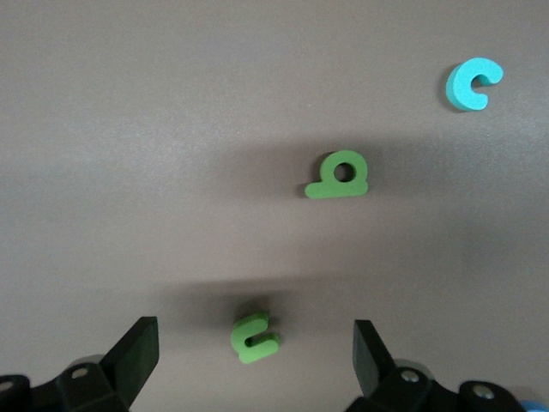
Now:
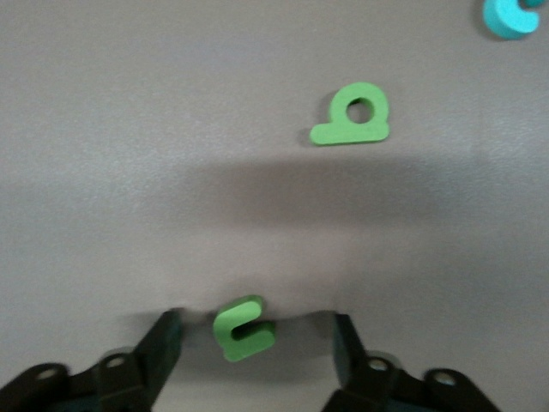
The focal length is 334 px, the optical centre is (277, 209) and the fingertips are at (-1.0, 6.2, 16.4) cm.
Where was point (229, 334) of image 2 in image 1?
[243, 342]
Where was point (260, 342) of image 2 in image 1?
[268, 349]
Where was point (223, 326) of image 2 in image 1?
[238, 336]
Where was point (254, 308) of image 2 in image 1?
[262, 323]
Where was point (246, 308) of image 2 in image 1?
[256, 323]
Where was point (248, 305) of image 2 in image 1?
[257, 322]
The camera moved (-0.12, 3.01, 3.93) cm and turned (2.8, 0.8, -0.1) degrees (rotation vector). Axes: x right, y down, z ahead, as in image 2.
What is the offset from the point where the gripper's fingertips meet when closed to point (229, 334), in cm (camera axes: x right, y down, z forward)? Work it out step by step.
In image 1: (243, 342)
Lens distortion: small
Corrected for the turn = (243, 342) rotated by (-2.8, -0.8, 0.1) degrees = (237, 361)
Parallax in y = 361 - 334 = 27 px
Pixels from centre = 361 - 209 = 152 px
Depth = (focal length × move down - pixels from centre × move ahead) / parallax = (334 × 3.01 - 152 × 3.93) / 27 = (1005.34 - 597.36) / 27 = 407.98 / 27 = 15.1 cm
Right of the camera = (x - centre x) × depth / focal length = (229 - 277) × 15.1 / 334 = -2.2 cm
Down from the camera = (y - centre y) × depth / focal length = (334 - 209) × 15.1 / 334 = 5.7 cm
From the fingertips = (right, down, depth) - fingertips = (-2.2, 5.7, 15.1) - (-1.0, 6.2, 16.4) = (-1.2, -0.5, -1.3) cm
Between the fingers? yes
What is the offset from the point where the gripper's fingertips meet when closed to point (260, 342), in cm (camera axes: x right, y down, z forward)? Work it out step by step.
In image 1: (268, 349)
Lens distortion: small
Corrected for the turn = (268, 349) rotated by (-2.8, -0.8, 0.1) degrees = (263, 369)
Parallax in y = 369 - 342 = 27 px
Pixels from centre = 369 - 209 = 160 px
Depth = (focal length × move down - pixels from centre × move ahead) / parallax = (334 × 3.01 - 160 × 3.93) / 27 = (1005.34 - 628.8) / 27 = 376.54 / 27 = 13.9 cm
Right of the camera = (x - centre x) × depth / focal length = (260 - 277) × 13.9 / 334 = -0.7 cm
Down from the camera = (y - centre y) × depth / focal length = (342 - 209) × 13.9 / 334 = 5.5 cm
From the fingertips = (right, down, depth) - fingertips = (-0.7, 5.5, 13.9) - (-1.0, 6.2, 16.4) = (0.3, -0.7, -2.5) cm
Between the fingers? yes
